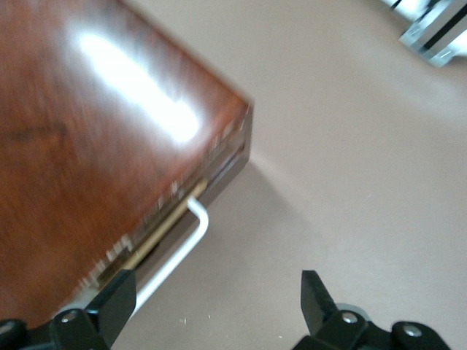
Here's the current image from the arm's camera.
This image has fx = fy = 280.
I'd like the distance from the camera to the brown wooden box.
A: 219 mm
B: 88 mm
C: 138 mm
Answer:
A: 219 mm
